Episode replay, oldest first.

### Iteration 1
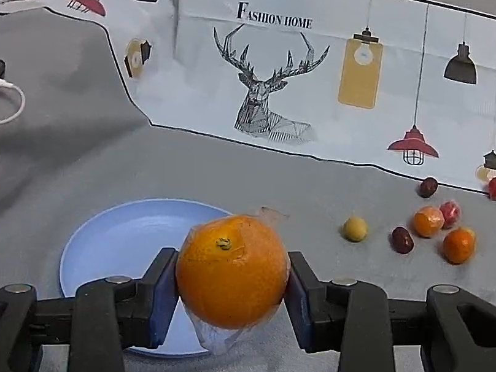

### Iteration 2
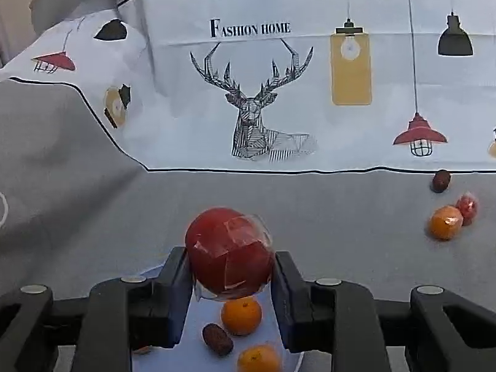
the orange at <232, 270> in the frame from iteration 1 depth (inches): 4.8
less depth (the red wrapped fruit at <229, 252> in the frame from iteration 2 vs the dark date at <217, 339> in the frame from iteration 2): red wrapped fruit
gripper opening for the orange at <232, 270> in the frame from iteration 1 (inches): 1.3
